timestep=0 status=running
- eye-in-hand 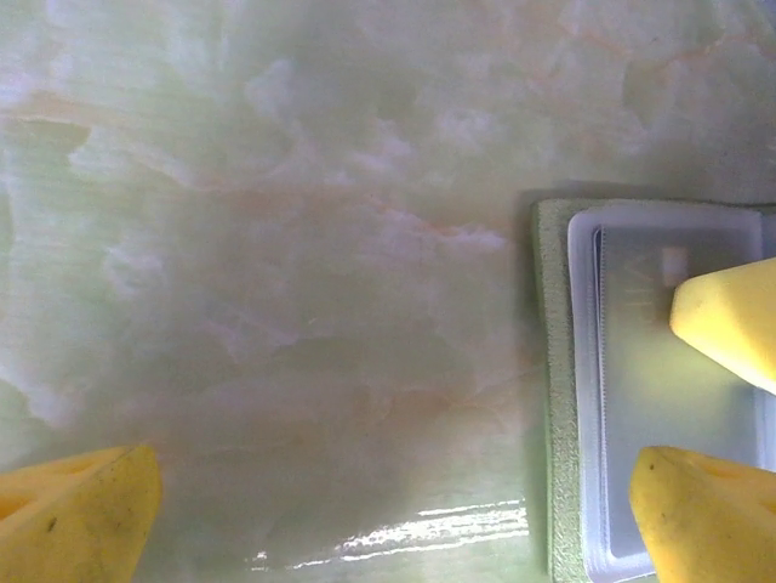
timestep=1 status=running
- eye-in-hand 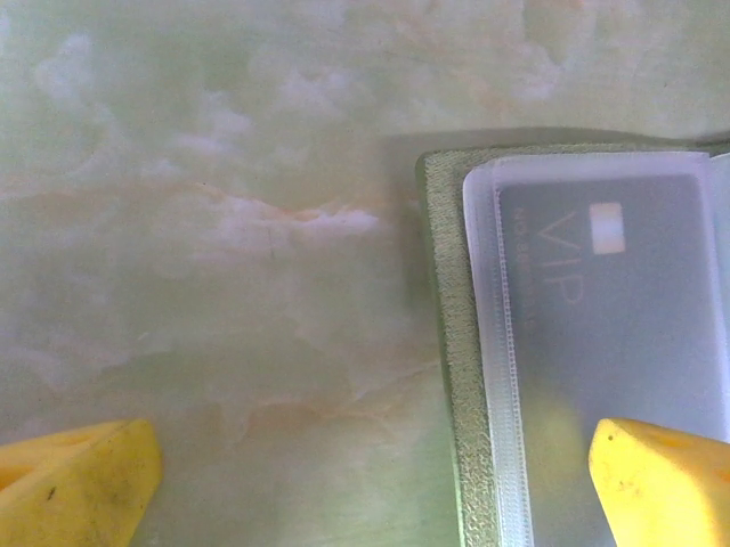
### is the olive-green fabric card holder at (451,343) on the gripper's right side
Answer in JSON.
{"answer": true}

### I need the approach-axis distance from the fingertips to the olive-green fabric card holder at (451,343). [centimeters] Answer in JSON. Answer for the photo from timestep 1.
{"answer_cm": 1.0}

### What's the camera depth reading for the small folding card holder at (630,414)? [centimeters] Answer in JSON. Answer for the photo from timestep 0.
{"answer_cm": 14.1}

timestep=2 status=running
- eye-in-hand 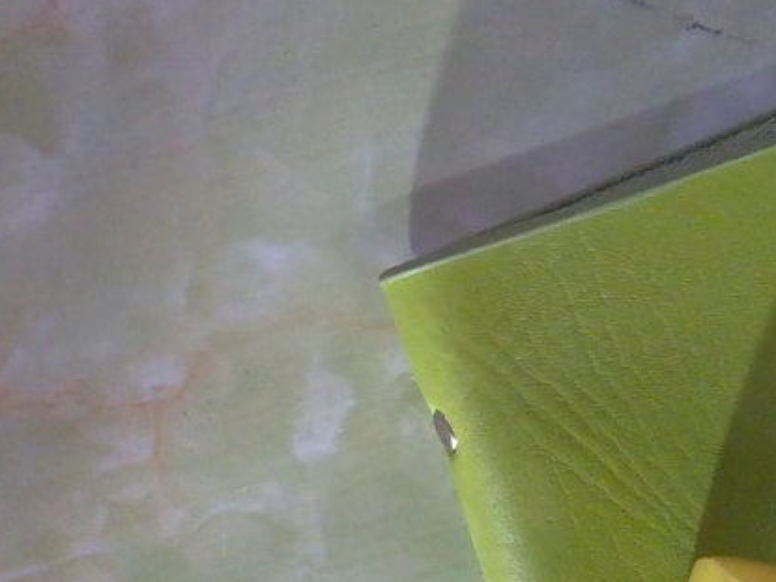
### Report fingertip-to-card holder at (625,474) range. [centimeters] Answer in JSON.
{"answer_cm": 4.0}

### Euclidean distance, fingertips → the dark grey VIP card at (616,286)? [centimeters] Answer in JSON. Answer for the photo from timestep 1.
{"answer_cm": 6.2}

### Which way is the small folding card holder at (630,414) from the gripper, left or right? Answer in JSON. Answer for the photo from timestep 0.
{"answer": "right"}

